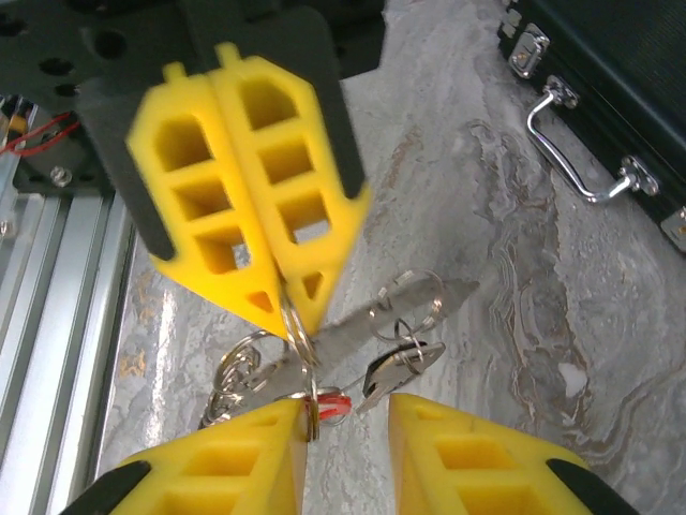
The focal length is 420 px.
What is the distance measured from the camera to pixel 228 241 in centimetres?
9.9

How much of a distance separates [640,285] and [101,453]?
0.374m

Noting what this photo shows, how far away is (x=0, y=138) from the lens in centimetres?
31.7

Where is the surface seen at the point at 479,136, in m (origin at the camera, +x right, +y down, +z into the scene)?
(0.116, -0.104, 0.360)

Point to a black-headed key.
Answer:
(394, 370)

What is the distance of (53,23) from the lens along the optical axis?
0.081 metres

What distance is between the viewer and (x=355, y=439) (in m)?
0.247

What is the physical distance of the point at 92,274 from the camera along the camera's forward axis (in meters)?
0.284

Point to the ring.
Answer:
(310, 361)

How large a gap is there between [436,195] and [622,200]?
15.5 centimetres

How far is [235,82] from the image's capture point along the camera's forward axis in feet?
0.269

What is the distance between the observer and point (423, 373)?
0.266 meters

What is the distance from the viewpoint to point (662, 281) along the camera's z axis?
307mm

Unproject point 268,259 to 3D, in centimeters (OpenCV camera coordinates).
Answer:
(-1.7, 0.0, 9.2)

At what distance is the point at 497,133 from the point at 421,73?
93 mm

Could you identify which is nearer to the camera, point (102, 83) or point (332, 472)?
point (102, 83)

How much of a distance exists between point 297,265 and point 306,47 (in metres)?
0.045

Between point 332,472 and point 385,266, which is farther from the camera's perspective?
point 385,266

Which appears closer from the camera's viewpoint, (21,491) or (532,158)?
(21,491)
